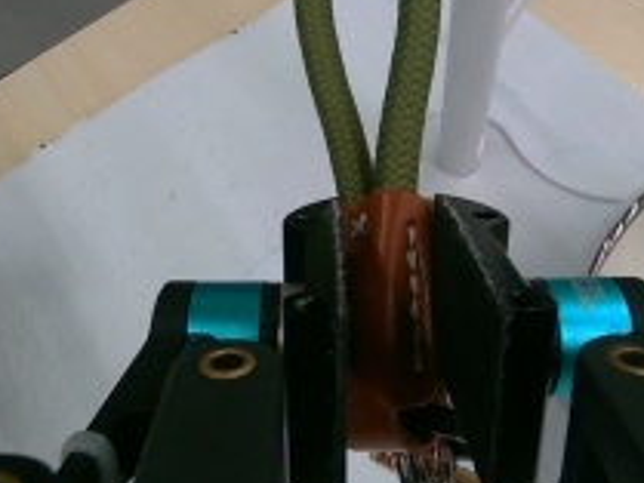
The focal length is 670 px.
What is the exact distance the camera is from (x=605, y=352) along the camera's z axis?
71 mm

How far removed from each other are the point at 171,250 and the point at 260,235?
0.04 meters

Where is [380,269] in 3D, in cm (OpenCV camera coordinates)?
(0.9, 0.4, 10.1)

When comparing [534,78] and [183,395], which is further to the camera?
[534,78]

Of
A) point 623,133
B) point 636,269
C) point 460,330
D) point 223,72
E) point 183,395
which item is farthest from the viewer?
point 223,72

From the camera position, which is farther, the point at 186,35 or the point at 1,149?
the point at 186,35

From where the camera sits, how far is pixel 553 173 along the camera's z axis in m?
0.32

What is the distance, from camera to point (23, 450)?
296 millimetres

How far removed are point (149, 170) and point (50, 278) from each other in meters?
0.07

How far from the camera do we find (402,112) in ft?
0.35

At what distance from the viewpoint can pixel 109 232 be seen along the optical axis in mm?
342

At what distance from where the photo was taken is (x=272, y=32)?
0.39 meters

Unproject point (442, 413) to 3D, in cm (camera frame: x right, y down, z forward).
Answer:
(1.8, 2.5, 9.8)

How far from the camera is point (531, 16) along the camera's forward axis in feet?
1.23

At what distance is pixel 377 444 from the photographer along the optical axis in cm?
10.1

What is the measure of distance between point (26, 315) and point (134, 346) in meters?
0.06

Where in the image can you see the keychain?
(377, 139)

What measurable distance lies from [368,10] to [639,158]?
173 millimetres
